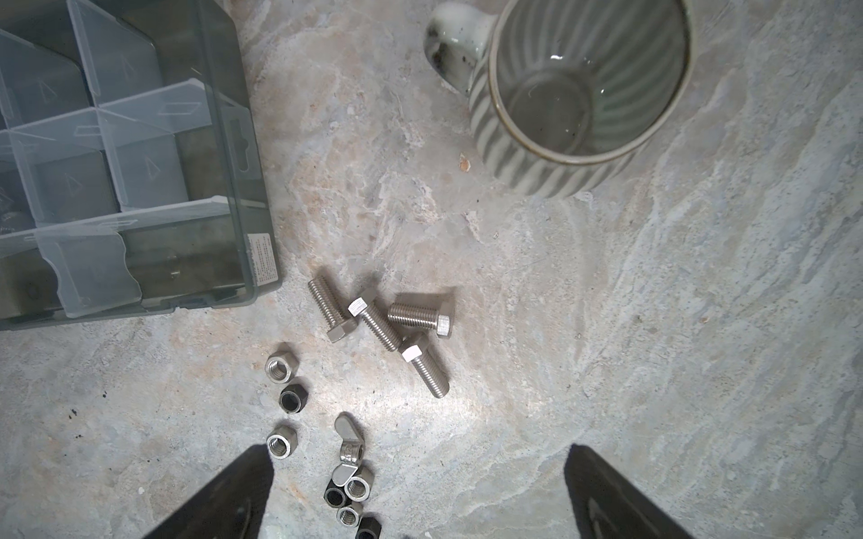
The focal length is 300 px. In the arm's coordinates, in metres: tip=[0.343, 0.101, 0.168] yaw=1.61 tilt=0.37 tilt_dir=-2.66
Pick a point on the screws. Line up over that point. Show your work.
Screws: at (388, 327)
Going straight down, the gripper lands at: (442, 338)
Offset right in the image ≈ -0.044 m
Offset up in the image ≈ 0.004 m
Image right, in the arm's axes = (cos(yaw), sin(yaw)) = (cos(1.61), sin(1.61)) = (-0.039, 0.999)
Image up, in the arm's axes = (-sin(yaw), cos(yaw)) = (-0.999, -0.039)
Move = offset right * image right + offset up * image up = -0.044 * (-0.039, 0.999) + 0.004 * (-0.999, -0.039) = (-0.002, -0.044) m
New position = tip + move = (0.343, 0.101) + (-0.002, -0.044) = (0.341, 0.057) m
Length of the move = sqrt((-0.002)^2 + (-0.044)^2) = 0.044 m
Lined up before moving (within 0.02 m)? 0.044 >= 0.02, so no
